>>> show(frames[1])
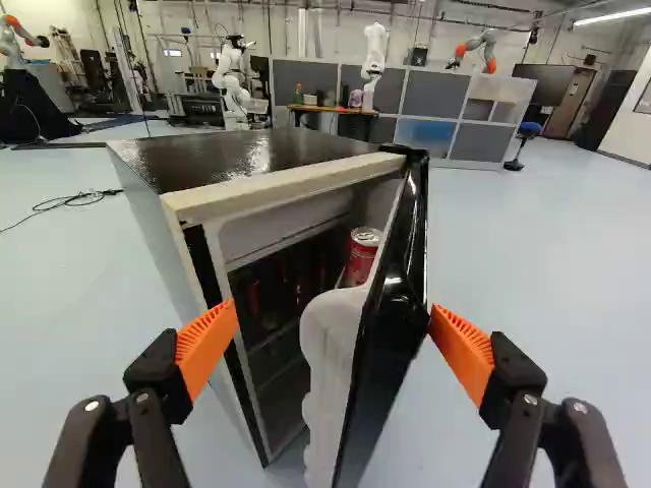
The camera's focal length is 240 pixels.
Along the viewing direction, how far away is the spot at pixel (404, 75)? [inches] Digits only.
118.8
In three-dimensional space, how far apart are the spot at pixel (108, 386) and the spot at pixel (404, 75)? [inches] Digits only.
152.2
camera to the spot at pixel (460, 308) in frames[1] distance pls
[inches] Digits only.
49.2
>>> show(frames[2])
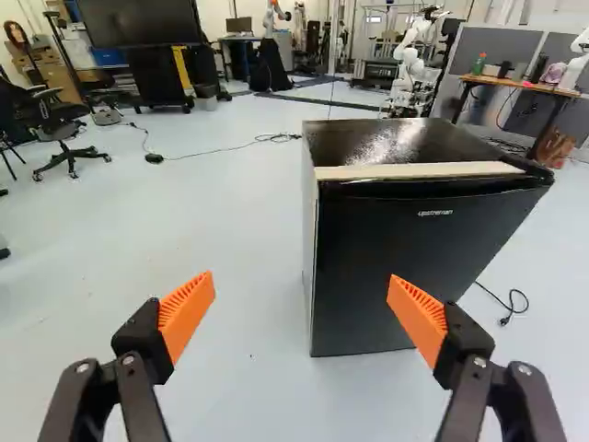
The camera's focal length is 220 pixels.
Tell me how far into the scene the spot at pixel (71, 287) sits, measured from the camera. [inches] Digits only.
42.7
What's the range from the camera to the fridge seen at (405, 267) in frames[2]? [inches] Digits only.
21.2
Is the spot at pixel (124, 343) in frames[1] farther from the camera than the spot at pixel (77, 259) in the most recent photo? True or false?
false
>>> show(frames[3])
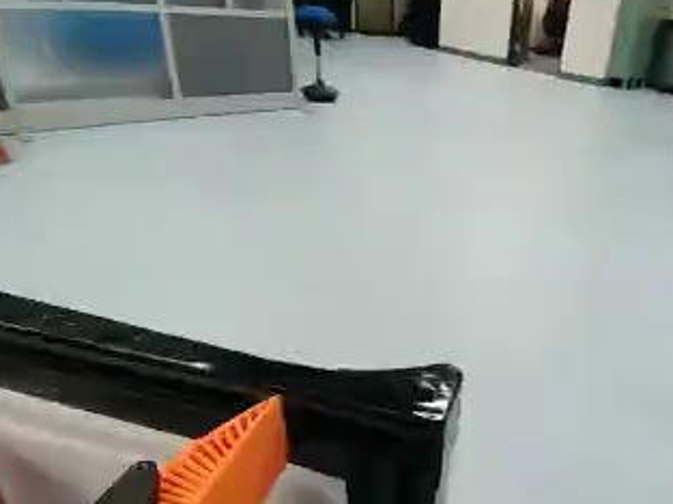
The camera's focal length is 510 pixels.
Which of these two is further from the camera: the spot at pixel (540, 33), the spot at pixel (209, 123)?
spot at pixel (540, 33)
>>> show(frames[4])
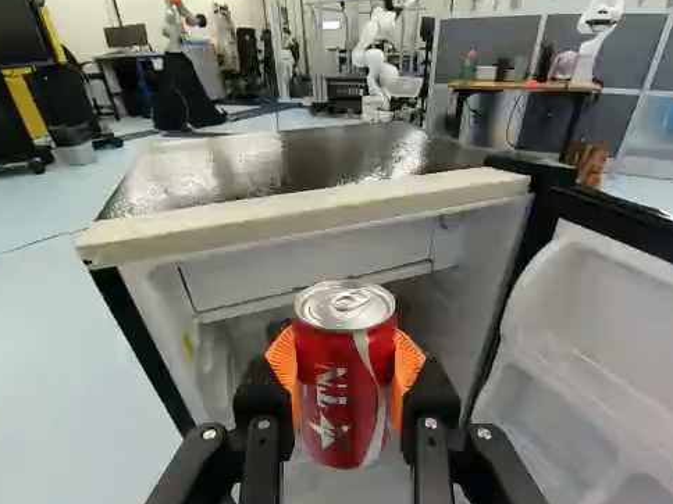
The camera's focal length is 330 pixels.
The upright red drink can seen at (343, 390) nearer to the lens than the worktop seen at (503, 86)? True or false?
true
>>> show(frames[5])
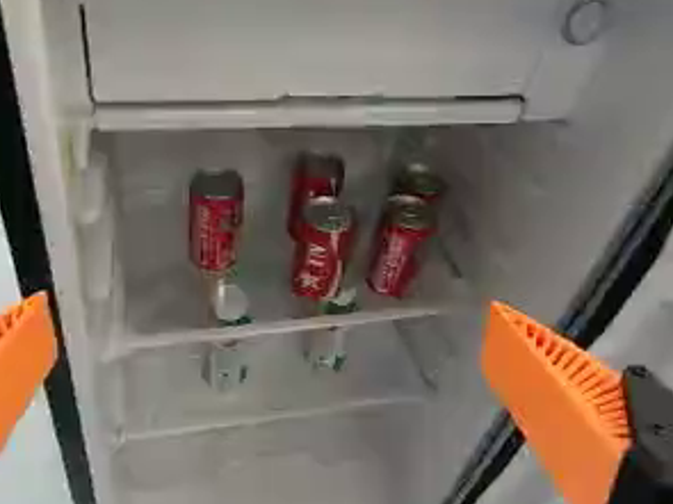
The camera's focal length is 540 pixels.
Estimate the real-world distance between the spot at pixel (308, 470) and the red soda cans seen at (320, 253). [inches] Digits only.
16.6
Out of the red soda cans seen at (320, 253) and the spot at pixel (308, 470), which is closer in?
red soda cans seen at (320, 253)
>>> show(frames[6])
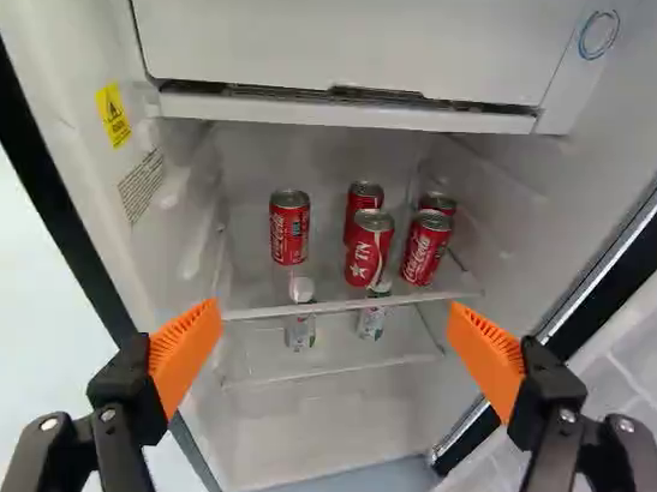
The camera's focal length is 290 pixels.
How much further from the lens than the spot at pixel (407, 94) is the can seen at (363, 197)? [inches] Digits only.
7.0
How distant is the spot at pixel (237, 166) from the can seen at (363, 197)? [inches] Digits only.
9.5
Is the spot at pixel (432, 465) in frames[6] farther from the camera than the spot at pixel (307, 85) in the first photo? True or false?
false
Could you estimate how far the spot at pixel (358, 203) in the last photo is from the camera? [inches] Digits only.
16.9
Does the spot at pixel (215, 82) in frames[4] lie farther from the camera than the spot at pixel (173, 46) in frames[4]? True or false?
true
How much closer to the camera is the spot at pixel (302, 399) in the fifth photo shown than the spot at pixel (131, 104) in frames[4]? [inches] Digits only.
217.1
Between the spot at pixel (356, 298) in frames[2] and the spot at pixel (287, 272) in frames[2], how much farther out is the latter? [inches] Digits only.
22.7
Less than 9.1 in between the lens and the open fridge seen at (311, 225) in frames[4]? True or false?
false
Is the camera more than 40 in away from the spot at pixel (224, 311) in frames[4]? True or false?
false
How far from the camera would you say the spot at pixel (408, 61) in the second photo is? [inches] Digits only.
81.9
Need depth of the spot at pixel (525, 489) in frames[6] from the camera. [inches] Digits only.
3.1
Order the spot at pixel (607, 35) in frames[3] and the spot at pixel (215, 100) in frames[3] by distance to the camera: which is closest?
spot at pixel (215, 100) in frames[3]
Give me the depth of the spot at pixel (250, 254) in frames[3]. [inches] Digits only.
81.9
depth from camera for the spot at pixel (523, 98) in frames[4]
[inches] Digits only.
115.6
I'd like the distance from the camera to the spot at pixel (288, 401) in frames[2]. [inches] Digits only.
29.9
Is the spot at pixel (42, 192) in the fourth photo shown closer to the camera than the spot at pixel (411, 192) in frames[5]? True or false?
false
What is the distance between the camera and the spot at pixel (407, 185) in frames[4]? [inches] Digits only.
13.7
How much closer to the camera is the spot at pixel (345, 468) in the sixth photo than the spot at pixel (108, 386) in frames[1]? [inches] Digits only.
9.9
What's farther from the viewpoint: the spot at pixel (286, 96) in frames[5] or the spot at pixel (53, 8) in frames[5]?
spot at pixel (286, 96) in frames[5]
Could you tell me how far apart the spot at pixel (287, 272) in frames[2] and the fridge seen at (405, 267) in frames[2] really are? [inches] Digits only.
29.5
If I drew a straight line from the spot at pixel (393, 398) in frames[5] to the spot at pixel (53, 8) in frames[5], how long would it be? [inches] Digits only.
24.1
